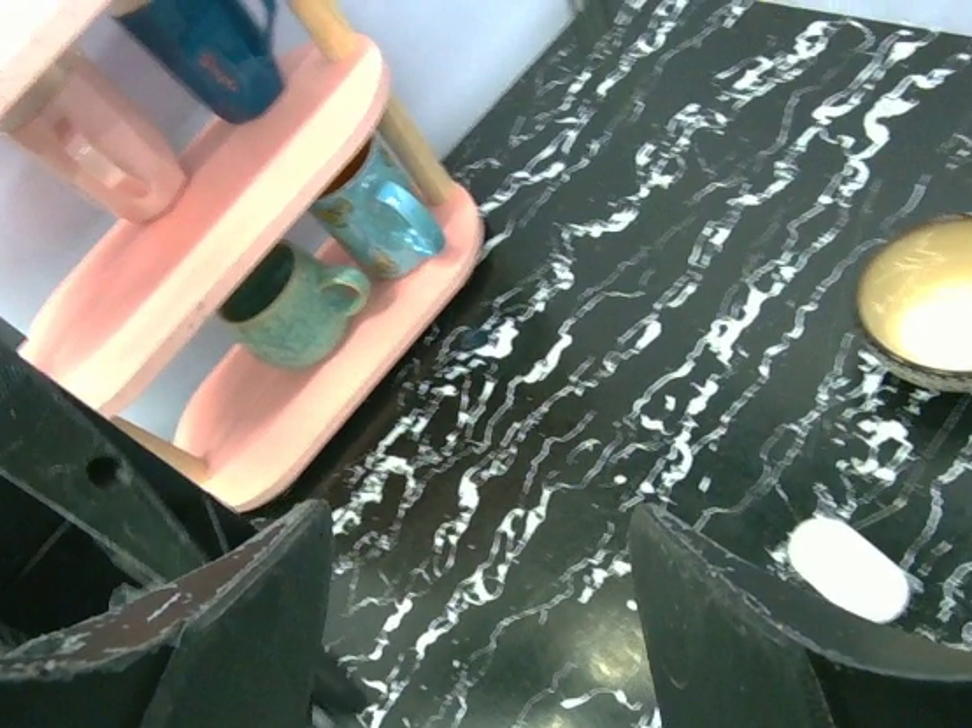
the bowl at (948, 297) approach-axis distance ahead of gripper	10in.
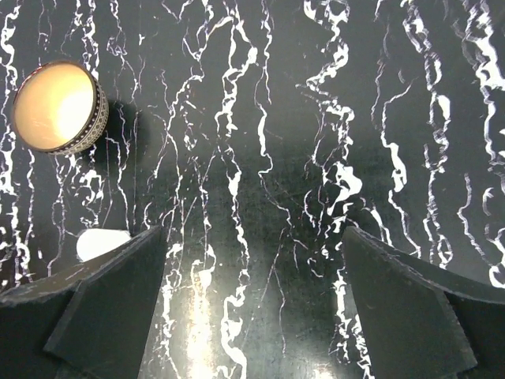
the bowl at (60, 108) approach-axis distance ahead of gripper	10in.
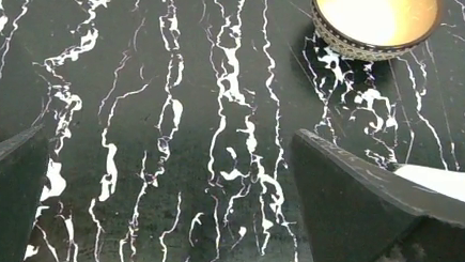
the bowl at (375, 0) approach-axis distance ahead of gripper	10in.
